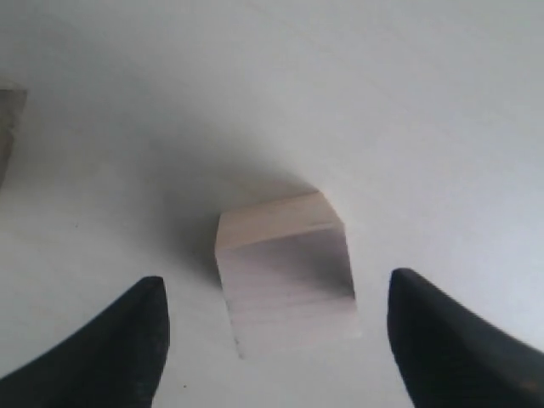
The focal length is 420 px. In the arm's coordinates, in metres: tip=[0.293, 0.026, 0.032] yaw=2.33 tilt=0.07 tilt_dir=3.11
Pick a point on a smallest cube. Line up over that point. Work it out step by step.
Smallest cube: at (285, 275)
Where the gripper would land: (274, 291)
Offset right in the image ≈ 0.003 m
Offset up in the image ≈ 0.005 m
Image right, in the arm's axes = (cos(yaw), sin(yaw)) = (cos(2.33), sin(2.33)) = (-0.688, 0.725)
Image up, in the arm's axes = (-sin(yaw), cos(yaw)) = (-0.725, -0.688)
Move = offset right * image right + offset up * image up = 0.003 * (-0.688, 0.725) + 0.005 * (-0.725, -0.688) = (-0.006, -0.001) m
New position = tip + move = (0.293, 0.026) + (-0.006, -0.001) = (0.287, 0.025) m
Distance to move = sqrt((-0.006)^2 + (-0.001)^2) = 0.006 m
Lined up before the move (within 0.02 m)? 0.006 < 0.02, so yes
